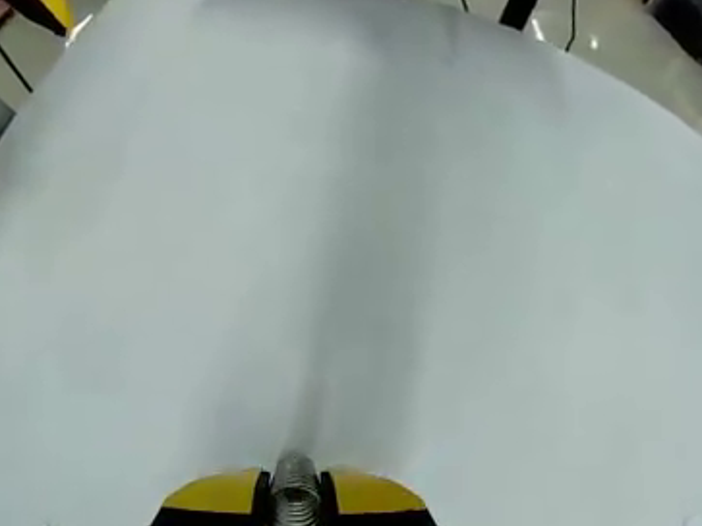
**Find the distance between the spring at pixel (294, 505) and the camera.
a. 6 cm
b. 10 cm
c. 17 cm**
b. 10 cm

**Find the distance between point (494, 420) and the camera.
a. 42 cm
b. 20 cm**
b. 20 cm

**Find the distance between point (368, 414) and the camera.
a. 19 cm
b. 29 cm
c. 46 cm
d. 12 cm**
a. 19 cm

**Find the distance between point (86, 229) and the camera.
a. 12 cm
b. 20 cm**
b. 20 cm

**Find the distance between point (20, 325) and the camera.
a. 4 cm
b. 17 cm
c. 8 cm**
b. 17 cm

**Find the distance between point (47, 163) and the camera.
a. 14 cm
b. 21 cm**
b. 21 cm

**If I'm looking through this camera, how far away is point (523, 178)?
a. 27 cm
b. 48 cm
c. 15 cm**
a. 27 cm

